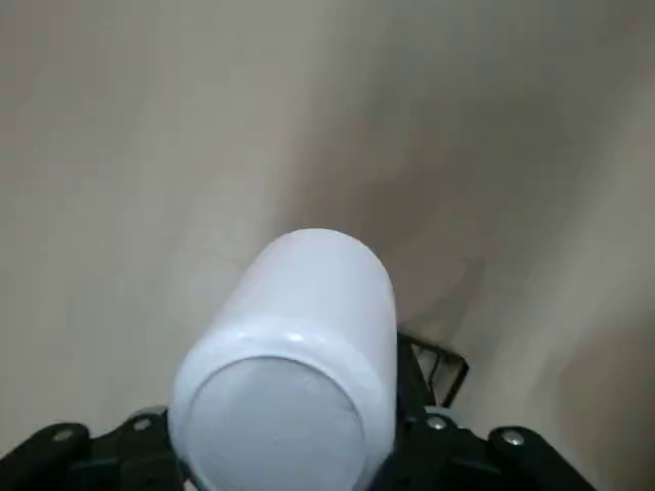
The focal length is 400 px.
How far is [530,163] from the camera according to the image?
1.042ft

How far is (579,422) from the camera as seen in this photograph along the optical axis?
1.173 feet

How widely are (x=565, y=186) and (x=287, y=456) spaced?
0.318 metres

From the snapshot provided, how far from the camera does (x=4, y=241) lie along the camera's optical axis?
1.099ft

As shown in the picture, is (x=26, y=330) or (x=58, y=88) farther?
(x=26, y=330)

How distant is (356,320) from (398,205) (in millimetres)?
227

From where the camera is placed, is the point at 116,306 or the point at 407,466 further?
the point at 116,306

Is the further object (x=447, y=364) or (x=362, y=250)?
(x=447, y=364)

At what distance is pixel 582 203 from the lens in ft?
1.057

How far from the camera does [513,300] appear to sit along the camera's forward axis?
33.8cm

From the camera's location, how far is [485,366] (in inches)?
13.75

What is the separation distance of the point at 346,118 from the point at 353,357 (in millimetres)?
252

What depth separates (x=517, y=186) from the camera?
0.321m

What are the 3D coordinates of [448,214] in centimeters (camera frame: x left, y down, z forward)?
(-9.8, -3.0, 32.6)

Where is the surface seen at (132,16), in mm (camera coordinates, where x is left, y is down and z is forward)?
(151, -180, 302)

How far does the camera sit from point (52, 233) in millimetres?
333

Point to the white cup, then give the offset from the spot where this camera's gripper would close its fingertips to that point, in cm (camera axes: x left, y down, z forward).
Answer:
(297, 358), offset (-0.1, -2.5, -6.1)

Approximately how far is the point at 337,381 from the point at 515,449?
4.4 cm
